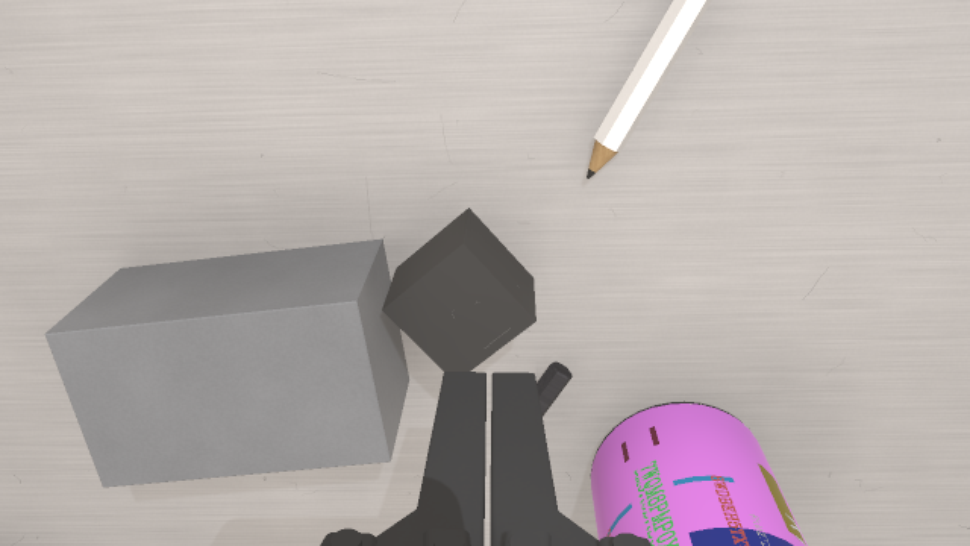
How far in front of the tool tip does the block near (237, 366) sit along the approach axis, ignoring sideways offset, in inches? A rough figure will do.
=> 1
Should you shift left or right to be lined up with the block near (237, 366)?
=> left
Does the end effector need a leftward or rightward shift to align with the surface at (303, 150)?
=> left
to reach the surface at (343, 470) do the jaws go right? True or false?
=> False.
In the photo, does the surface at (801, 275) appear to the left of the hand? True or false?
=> False.
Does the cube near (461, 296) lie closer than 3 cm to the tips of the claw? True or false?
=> False.
